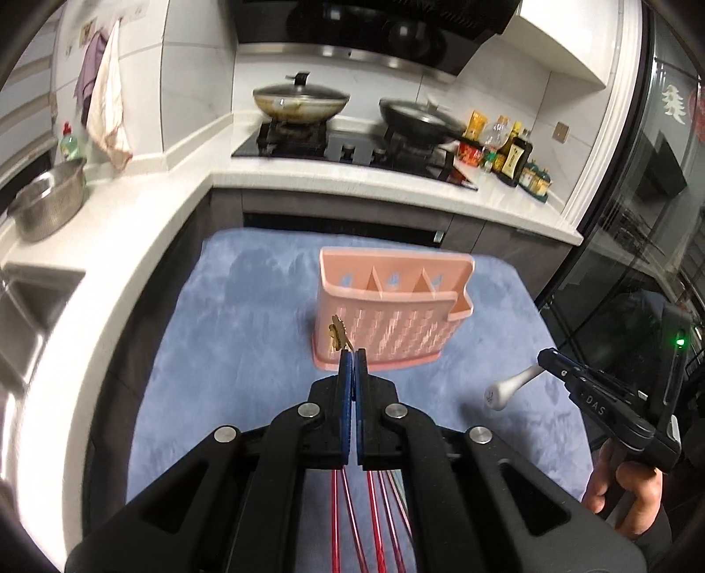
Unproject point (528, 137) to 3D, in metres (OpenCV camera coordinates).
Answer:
(0.720, -0.611, 0.817)

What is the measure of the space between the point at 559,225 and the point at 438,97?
0.745 metres

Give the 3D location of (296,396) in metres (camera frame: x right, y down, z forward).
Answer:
(-0.069, 0.134, 0.305)

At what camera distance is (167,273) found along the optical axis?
1.426 feet

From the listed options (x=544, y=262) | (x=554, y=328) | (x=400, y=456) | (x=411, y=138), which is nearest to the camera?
(x=400, y=456)

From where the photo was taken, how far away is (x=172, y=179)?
513 mm

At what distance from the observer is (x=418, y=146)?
2.770 ft

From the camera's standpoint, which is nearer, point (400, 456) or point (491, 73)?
point (400, 456)

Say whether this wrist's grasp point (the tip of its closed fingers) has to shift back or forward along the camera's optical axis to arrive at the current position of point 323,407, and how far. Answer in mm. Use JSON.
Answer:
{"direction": "back", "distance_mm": 46}

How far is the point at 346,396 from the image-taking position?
3.59 inches

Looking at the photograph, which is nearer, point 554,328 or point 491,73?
point 491,73

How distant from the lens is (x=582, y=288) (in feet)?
6.259

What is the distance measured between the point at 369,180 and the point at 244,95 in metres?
0.775

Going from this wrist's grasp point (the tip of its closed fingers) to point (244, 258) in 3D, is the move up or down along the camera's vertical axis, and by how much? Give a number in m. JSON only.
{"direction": "up", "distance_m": 0.085}

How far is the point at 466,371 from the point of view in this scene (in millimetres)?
370

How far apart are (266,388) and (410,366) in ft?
0.642

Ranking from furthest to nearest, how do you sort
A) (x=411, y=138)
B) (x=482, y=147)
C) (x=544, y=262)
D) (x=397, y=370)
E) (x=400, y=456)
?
(x=544, y=262), (x=411, y=138), (x=482, y=147), (x=397, y=370), (x=400, y=456)

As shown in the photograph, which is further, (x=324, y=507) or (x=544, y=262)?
(x=544, y=262)

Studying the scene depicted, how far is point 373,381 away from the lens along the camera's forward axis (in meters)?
0.100

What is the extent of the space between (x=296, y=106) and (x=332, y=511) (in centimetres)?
87.0

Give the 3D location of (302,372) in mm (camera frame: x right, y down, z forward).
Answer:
(-65, 109, 330)

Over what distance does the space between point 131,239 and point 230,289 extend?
0.215 metres

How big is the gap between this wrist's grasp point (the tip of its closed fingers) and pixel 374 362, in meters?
0.225

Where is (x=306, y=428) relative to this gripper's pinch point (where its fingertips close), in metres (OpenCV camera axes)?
(-0.014, 0.008, -0.058)

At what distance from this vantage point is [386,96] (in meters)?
0.941

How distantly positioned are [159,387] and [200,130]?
793 millimetres

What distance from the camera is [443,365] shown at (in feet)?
1.219
